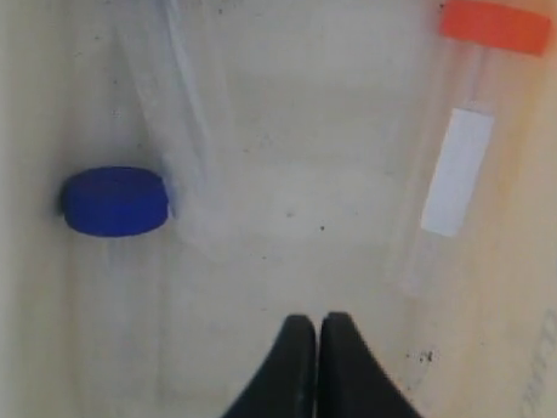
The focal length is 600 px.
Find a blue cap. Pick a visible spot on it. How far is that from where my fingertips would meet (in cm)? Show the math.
Where the fingertips would meet: pixel (320, 357), depth ~ 12.0 cm
Blue cap: pixel (111, 201), depth ~ 19.9 cm
Ahead = object depth - fingertip depth = 19.9 - 12.0 = 7.9 cm
Right of the fingertips ~ -7.0 cm
Down from the fingertips ~ -3.1 cm
Distance = sqrt(ahead**2 + right**2 + down**2) = sqrt(7.9**2 + (-7.0)**2 + (-3.1)**2) = 11.0 cm
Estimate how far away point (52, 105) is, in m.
0.21
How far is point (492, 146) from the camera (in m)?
0.22
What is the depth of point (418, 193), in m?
0.23
